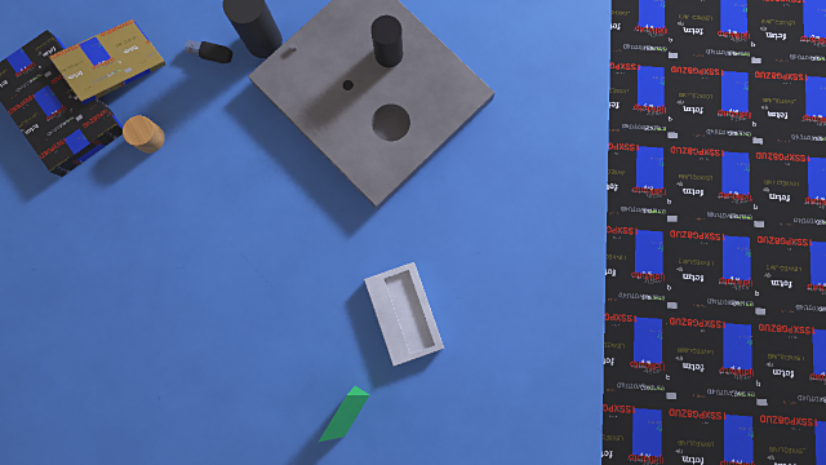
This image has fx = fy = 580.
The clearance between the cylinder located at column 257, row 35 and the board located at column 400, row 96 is 0.8 cm.
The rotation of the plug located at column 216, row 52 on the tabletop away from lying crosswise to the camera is 14°.
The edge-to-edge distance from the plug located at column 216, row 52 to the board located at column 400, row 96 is 3.1 cm.
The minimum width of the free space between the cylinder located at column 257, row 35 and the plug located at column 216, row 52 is 1.4 cm.
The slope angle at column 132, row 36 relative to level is 16°.
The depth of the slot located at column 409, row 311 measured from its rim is 0.6 cm.
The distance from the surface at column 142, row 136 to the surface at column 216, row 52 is 10.6 cm.
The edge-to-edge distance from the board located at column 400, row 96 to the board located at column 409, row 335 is 5.8 cm.
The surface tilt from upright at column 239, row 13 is 89°.
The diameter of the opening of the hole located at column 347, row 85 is 1.0 cm.
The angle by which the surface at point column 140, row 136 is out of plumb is 89°.
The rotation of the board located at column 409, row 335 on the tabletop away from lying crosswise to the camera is 71°.
